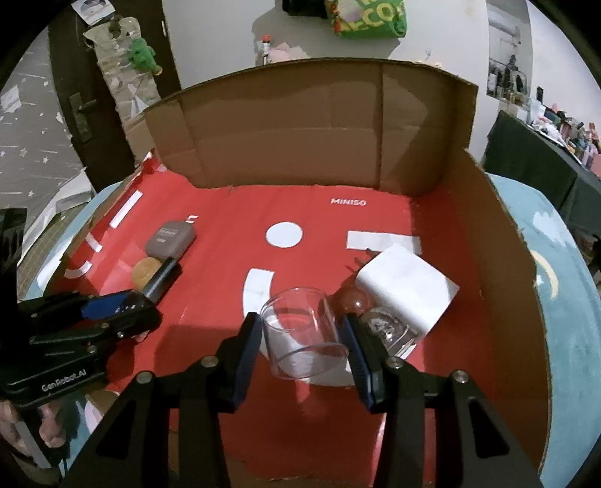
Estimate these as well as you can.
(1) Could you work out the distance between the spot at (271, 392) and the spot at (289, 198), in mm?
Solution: That's roughly 187 mm.
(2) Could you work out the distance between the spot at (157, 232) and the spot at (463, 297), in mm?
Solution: That's roughly 277 mm.
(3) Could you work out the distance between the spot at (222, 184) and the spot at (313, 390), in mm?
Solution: That's roughly 256 mm.
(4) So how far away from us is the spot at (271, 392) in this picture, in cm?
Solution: Looks like 12.1 cm.
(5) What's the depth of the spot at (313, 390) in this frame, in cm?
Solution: Close to 12.0 cm.
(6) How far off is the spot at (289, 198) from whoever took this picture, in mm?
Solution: About 238 mm from the camera.
